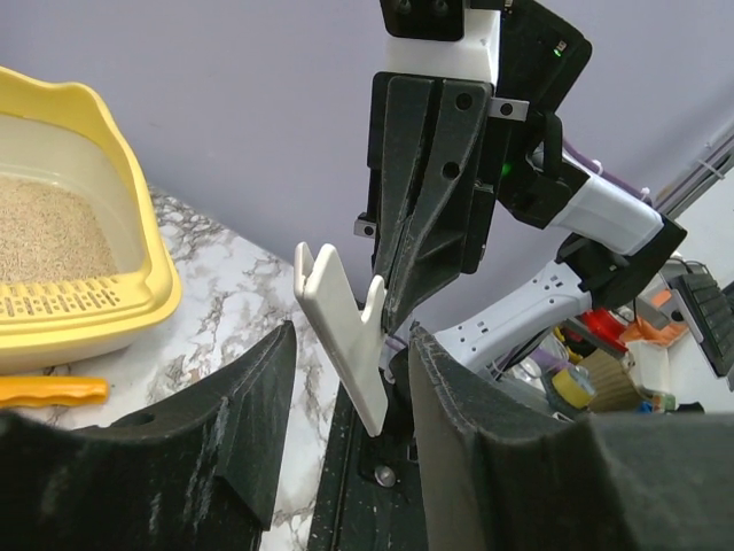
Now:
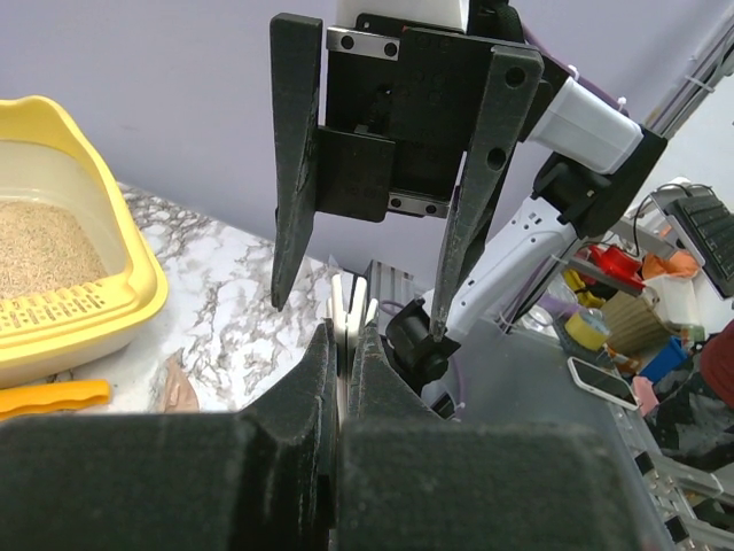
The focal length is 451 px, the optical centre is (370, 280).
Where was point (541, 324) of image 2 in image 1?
[530, 375]
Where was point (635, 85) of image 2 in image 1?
[650, 161]
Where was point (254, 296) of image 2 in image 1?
[258, 311]
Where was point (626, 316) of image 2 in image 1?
[601, 375]
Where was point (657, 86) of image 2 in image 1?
[672, 165]
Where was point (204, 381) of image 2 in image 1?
hidden
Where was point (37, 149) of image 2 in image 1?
[65, 134]
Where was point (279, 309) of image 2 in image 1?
moved
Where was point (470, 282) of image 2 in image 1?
[484, 330]
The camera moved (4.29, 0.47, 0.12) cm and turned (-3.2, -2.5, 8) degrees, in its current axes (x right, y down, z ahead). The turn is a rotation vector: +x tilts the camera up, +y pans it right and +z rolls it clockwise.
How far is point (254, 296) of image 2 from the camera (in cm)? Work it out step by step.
Match in image 1: (258, 311)
Lens distortion: small
Without the rotation = (258, 311) rotated by (3.2, 2.5, -8) degrees = (283, 299)
Parallax in x = 283 − 254 = 29 px
Pixels from centre = 283 − 370 = -87 px
Depth = (focal length × move right − pixels from centre × move ahead) / parallax = (451 × 4.29 − (-87) × 0.12) / 29 = (1934.79 − (-10.44)) / 29 = 1945.23 / 29 = 67.1 cm
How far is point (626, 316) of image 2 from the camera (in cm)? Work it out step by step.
Match in image 1: (601, 375)
Lens distortion: small
Without the rotation = (601, 375) rotated by (3.2, 2.5, -8) degrees = (634, 316)
Parallax in x = 634 − 626 = 8 px, too small to triangulate
Depth by eye ≈ 253.1 cm
